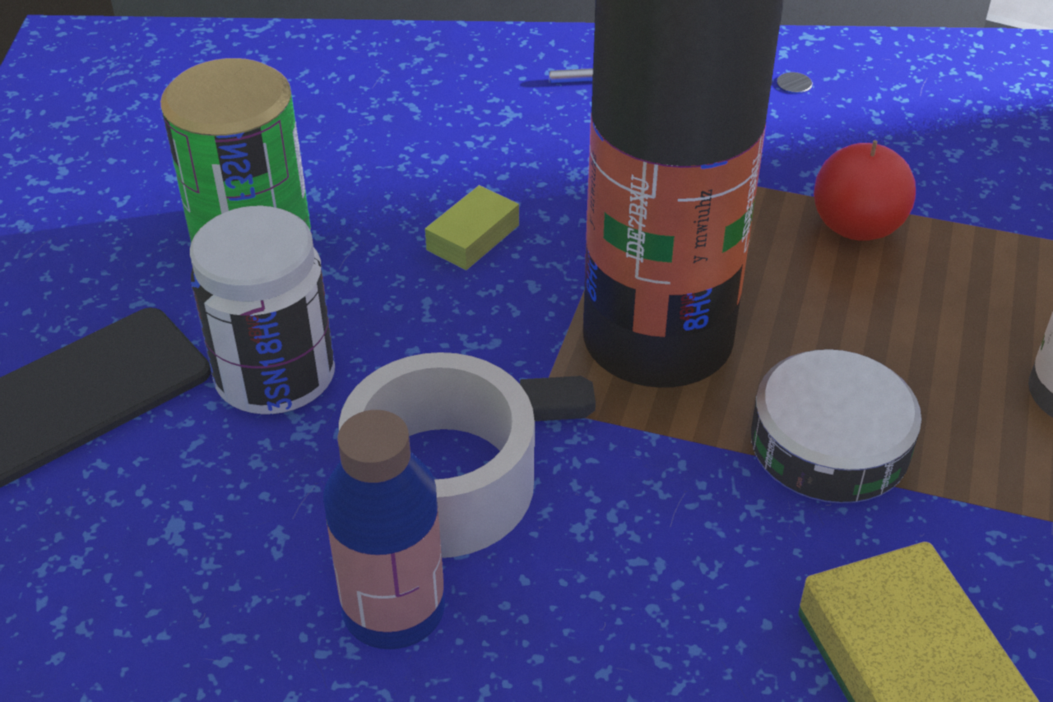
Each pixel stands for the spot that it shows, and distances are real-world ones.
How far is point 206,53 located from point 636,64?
1.589 ft

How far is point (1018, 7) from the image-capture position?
1846mm

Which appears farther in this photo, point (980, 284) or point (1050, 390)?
point (980, 284)

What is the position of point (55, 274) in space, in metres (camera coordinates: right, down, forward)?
(-0.287, -0.047, 0.850)

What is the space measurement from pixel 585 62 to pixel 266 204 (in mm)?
304

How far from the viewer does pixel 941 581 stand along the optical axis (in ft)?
2.138

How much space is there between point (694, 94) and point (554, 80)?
35.8cm

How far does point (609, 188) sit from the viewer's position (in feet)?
2.304

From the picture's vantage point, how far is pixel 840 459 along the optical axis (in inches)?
27.50

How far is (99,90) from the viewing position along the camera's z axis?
98.9 centimetres

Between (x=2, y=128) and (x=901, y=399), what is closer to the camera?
(x=901, y=399)

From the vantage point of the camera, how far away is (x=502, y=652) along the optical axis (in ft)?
2.163

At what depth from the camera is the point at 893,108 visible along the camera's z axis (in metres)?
0.973

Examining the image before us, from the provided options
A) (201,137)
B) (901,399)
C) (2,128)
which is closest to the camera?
(901,399)

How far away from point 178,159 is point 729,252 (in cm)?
32.1

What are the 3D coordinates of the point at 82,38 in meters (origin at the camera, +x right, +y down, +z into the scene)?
(-0.330, -0.233, 1.037)

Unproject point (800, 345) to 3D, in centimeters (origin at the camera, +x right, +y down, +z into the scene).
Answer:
(15.8, -0.3, 80.5)

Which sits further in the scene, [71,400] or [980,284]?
[980,284]

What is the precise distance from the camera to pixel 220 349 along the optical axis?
73.4 centimetres

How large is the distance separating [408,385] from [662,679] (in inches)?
7.92

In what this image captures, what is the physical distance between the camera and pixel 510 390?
2.344 ft

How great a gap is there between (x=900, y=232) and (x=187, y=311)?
442 millimetres

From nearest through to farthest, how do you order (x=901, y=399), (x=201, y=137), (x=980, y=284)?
(x=901, y=399) < (x=201, y=137) < (x=980, y=284)
